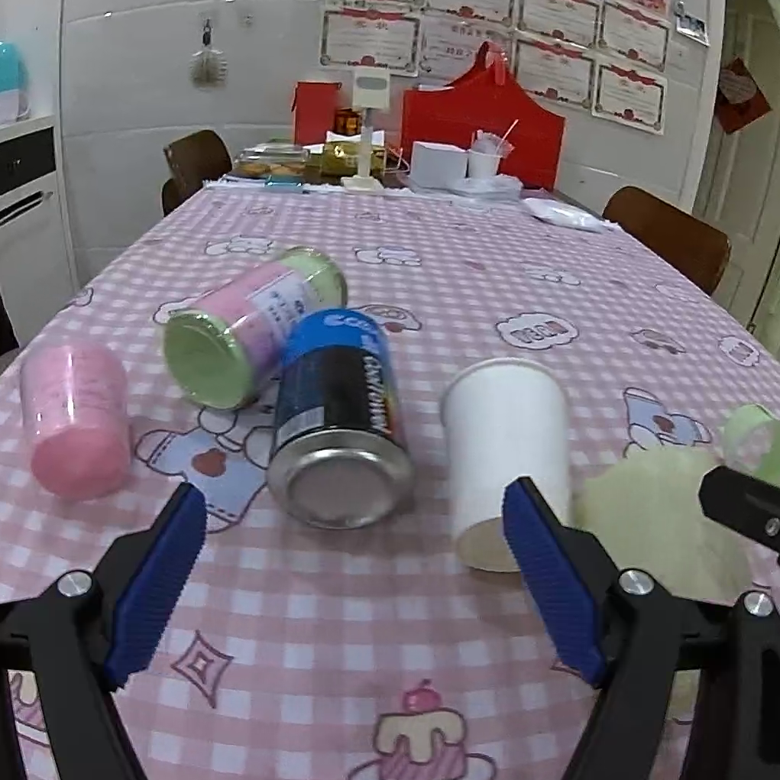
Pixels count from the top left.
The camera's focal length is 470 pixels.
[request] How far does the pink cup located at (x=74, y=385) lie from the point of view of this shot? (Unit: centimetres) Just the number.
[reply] 21.1
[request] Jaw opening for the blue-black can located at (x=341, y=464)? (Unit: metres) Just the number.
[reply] 0.057
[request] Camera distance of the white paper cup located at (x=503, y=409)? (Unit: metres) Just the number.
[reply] 0.215
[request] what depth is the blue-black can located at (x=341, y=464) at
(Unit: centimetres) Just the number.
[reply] 19.1
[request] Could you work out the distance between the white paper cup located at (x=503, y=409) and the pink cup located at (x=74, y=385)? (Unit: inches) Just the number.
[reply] 8.4
